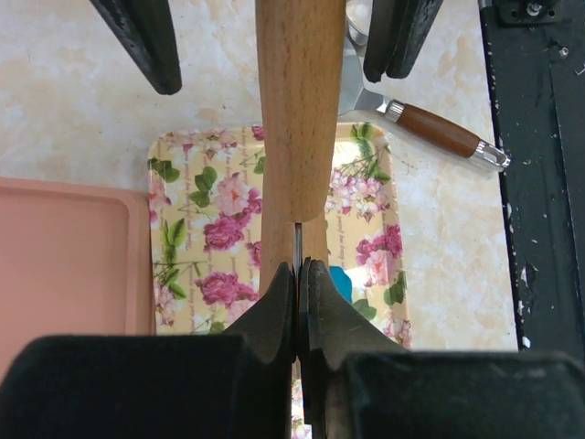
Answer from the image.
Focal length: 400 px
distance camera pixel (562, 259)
37.2 cm

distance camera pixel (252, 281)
34.8 cm

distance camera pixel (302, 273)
12.9 cm

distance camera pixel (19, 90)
35.4 cm

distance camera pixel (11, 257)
32.9 cm

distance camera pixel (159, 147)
34.5 cm

